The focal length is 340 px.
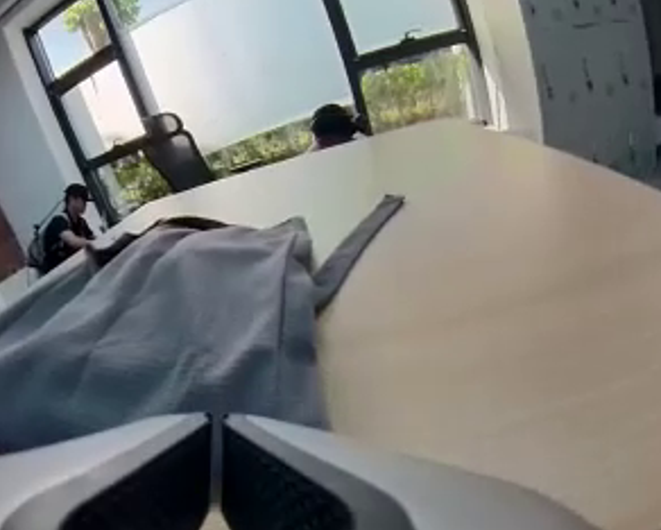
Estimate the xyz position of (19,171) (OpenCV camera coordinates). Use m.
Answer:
(-2.846, -0.907, 2.246)

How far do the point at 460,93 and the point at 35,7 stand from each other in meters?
3.481

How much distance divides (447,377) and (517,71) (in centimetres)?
221.0

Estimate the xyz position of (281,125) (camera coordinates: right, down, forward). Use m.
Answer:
(-0.337, -1.074, 2.511)

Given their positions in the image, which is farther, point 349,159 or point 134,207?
point 134,207

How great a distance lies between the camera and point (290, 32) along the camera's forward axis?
2.181 meters

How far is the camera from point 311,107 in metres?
2.447

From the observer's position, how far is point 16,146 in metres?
2.135

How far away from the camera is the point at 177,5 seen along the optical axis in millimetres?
2026

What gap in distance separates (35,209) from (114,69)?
1588mm

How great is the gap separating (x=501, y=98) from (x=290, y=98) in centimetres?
145.1

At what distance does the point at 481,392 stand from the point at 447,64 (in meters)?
2.707

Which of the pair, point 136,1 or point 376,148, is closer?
point 376,148

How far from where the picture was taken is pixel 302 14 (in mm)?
2120

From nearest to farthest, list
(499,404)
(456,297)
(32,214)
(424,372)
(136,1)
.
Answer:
(499,404), (424,372), (456,297), (136,1), (32,214)

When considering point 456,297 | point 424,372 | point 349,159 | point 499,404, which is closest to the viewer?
point 499,404

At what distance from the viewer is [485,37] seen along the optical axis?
198.2cm

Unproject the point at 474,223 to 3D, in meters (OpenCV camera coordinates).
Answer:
(0.148, -0.041, 0.356)

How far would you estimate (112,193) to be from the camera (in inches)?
107.79

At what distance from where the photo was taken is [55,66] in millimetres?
2120

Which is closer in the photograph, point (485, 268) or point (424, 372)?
point (424, 372)

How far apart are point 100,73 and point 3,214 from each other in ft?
6.169

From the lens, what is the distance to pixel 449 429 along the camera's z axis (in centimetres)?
17.0
